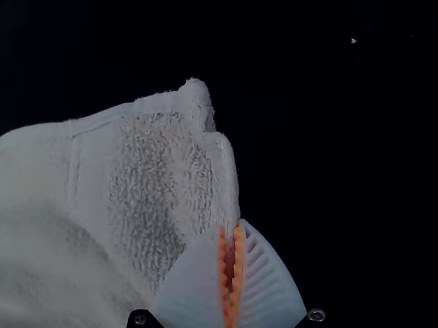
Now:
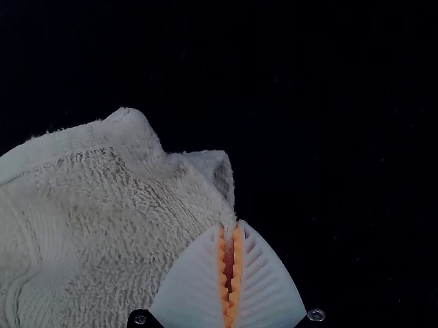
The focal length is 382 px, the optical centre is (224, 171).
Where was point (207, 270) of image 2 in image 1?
moved
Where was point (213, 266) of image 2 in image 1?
moved
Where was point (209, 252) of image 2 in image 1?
moved
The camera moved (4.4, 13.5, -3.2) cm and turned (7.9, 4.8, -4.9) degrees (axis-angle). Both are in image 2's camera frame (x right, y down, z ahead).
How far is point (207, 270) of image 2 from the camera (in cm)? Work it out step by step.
Same point in image 1: it moved, so can't triangulate
Depth: about 10.9 cm
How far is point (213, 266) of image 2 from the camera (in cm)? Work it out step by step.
Same point in image 1: it moved, so can't triangulate
Depth: about 11.0 cm
